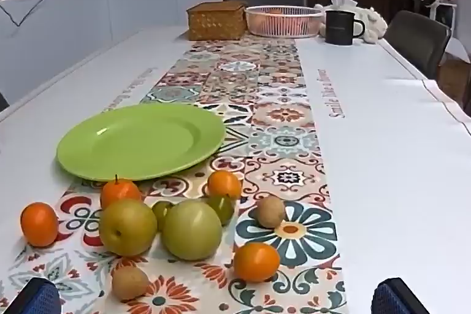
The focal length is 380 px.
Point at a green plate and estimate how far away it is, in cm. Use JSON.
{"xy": [154, 140], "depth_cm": 51.0}
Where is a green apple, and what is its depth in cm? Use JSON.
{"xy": [127, 225], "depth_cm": 30.0}
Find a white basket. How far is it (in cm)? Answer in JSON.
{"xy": [267, 21], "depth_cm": 111.0}
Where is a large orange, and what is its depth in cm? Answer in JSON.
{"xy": [38, 220], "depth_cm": 31.7}
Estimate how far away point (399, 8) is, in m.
2.137
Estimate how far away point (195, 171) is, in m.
0.443
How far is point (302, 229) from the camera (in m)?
0.342
